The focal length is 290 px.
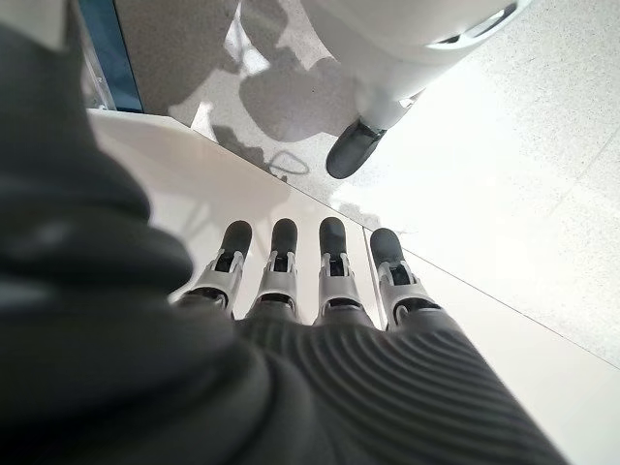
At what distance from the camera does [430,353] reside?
66mm

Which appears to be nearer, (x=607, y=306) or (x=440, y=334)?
(x=440, y=334)

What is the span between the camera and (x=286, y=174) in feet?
1.893

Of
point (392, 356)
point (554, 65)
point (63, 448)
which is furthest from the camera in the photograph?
point (554, 65)

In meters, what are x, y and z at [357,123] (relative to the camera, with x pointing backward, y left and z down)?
(-0.502, -0.126, -0.192)

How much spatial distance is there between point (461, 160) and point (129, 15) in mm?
667

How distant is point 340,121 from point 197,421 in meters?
0.550

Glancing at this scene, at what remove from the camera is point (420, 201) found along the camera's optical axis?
0.554m

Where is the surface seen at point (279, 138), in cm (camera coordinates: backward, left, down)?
(-55.6, 1.1, -18.5)

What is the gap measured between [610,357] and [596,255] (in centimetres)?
23.6

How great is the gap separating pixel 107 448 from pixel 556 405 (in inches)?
14.40

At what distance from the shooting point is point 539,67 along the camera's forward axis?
46.2cm

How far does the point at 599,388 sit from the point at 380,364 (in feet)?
1.562

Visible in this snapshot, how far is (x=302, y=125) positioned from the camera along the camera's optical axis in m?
0.542

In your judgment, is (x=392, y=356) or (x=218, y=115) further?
(x=218, y=115)

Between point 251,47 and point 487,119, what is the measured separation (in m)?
0.431

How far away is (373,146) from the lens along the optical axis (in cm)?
50.9

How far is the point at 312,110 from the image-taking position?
1.743ft

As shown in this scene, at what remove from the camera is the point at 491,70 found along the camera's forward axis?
0.476m

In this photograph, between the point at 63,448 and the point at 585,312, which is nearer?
the point at 63,448

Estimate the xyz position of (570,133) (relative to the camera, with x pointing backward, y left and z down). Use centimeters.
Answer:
(-48.1, -48.2, -17.1)

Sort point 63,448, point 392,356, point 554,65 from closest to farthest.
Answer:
point 63,448
point 392,356
point 554,65

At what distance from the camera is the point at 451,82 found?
0.491 meters
